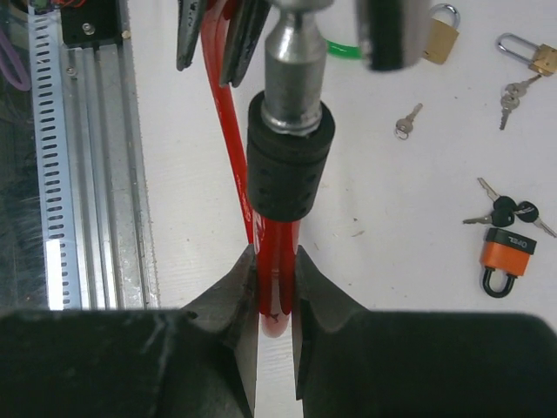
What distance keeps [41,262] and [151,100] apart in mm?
228

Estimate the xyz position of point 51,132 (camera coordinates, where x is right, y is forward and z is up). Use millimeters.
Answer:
(-275, 405, 95)

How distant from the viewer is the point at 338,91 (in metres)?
0.403

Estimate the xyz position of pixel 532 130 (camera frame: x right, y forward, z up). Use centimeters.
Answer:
(29.7, 39.4, 9.5)

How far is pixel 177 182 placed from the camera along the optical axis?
0.393 m

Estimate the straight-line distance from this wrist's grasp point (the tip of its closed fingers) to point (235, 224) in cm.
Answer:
24.2

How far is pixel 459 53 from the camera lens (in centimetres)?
40.6

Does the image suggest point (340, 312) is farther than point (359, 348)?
Yes

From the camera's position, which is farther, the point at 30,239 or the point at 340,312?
the point at 30,239

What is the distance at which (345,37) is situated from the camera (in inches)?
16.14

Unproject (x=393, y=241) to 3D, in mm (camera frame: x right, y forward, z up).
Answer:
(128, 381, -34)

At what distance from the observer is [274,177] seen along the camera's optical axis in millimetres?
71

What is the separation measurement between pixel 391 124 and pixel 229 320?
0.377 meters

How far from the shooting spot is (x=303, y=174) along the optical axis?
7.0 centimetres

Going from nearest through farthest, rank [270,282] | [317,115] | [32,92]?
[317,115] < [270,282] < [32,92]

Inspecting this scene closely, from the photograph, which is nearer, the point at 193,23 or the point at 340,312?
the point at 340,312

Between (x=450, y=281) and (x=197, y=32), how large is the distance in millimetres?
364

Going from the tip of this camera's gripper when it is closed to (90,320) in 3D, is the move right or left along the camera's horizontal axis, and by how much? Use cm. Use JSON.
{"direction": "left", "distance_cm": 1.8}

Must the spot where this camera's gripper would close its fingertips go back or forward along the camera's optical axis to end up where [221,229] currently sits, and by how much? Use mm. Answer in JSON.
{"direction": "forward", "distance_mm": 236}

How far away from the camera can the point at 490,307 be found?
37.1cm

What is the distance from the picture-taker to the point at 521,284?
1.225 ft

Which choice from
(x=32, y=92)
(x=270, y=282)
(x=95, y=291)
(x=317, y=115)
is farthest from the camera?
(x=32, y=92)

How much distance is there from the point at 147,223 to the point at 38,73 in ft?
0.775

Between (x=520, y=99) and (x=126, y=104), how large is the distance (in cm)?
47.2

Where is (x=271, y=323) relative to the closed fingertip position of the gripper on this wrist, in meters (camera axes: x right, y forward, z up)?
(-0.001, -0.022, -0.024)

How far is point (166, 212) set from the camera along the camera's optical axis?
0.389m

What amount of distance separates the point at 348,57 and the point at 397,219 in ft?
0.662
